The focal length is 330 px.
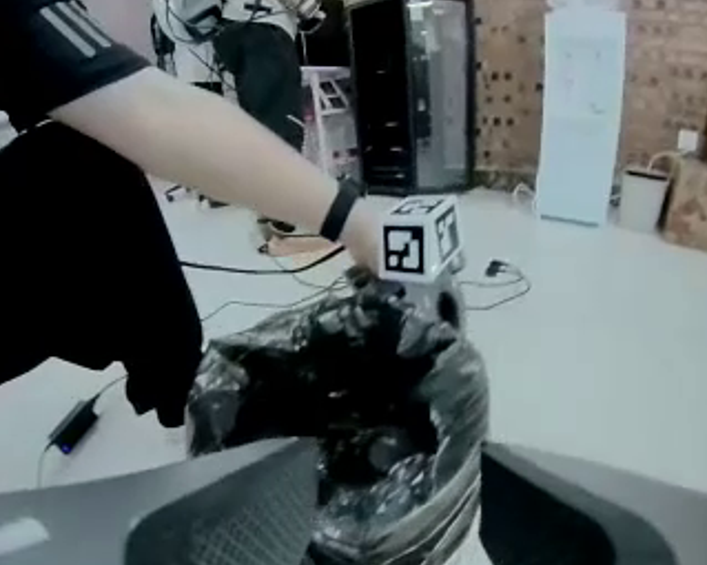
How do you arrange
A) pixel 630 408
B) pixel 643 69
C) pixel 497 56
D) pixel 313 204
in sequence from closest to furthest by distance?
pixel 313 204 < pixel 630 408 < pixel 643 69 < pixel 497 56

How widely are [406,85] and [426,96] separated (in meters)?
0.121

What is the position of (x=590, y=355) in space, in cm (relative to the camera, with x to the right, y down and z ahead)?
(51.3, 16.3, 61.0)

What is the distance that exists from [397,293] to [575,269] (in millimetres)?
867

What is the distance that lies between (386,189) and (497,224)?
758 millimetres

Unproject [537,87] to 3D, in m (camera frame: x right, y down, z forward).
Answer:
(0.917, -1.011, 1.401)

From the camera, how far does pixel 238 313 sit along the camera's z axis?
958 mm

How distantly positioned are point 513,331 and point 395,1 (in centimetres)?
157.4

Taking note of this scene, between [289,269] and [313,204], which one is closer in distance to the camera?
[313,204]

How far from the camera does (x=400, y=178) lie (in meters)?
1.790

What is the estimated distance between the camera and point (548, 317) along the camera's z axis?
0.744 metres

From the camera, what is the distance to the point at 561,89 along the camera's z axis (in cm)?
102.7

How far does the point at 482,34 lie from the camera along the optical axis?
1.444 m

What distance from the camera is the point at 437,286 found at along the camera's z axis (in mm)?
373

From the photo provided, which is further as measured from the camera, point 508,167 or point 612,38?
point 508,167

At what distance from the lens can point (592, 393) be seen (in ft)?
1.731

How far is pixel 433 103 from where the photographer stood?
1.553 meters
